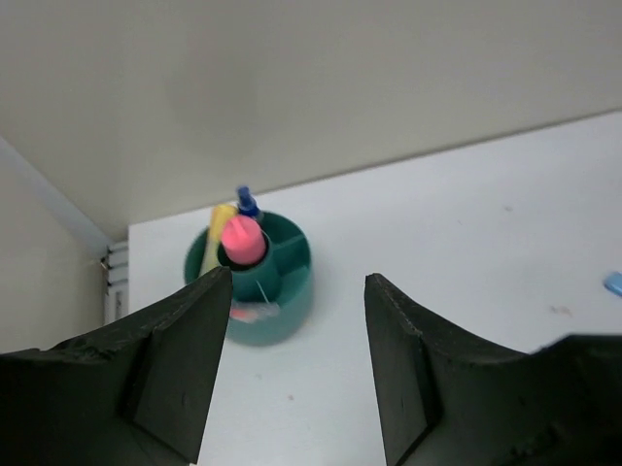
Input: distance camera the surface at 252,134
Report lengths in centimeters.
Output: 52.3 centimeters
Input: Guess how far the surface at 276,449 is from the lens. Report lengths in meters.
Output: 0.409 meters
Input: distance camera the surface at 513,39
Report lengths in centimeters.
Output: 51.4 centimeters
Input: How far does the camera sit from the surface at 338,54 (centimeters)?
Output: 46.5 centimeters
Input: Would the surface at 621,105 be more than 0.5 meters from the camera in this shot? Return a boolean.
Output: true
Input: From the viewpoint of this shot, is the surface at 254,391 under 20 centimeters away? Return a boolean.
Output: false
